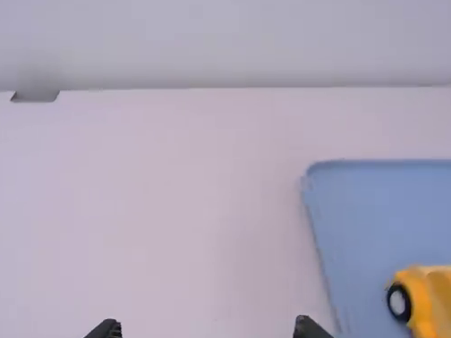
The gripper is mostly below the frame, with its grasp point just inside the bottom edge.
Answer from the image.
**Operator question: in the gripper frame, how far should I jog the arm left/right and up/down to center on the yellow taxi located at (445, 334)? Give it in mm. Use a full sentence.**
The gripper should go 158 mm to the right and 103 mm down.

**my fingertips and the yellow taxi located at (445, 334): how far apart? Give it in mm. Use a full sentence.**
Distance from the claw tips to the yellow taxi located at (445, 334) is estimated at 214 mm.

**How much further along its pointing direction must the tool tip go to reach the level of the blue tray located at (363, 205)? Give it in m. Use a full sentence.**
The gripper's remaining advance to be level with the blue tray located at (363, 205) is 0.25 m.

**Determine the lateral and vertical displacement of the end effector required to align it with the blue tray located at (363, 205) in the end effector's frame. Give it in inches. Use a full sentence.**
It's 6 in to the right and 3 in down in the gripper's frame.

